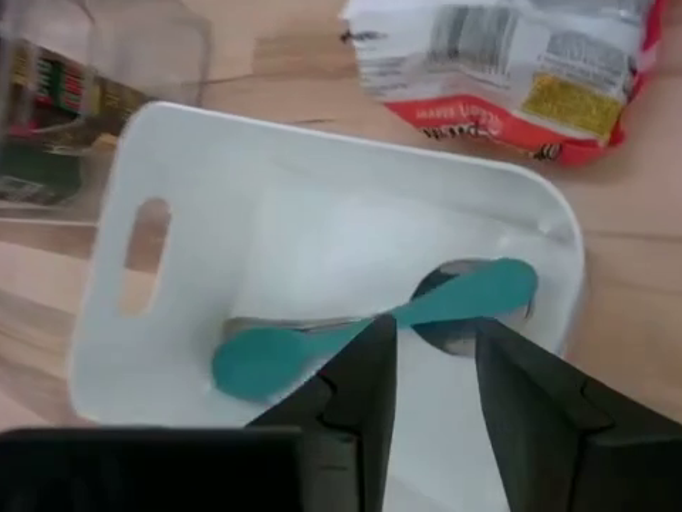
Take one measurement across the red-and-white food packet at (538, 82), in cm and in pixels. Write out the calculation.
True size ≈ 10.2 cm
Opposite edges: (361, 82), (644, 82)
Apparent size = 644 - 361 = 283 px
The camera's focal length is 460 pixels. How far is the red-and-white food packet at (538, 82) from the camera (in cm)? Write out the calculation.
Depth = focal length × true size / apparent size = 460 × 10.2 / 283 = 16.6 cm
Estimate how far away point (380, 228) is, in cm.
22.4
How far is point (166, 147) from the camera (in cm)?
20.0
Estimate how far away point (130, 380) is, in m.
0.211
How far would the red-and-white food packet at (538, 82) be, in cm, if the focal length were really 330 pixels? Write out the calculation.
Depth = focal length × true size / apparent size = 330 × 10.2 / 283 = 11.9 cm
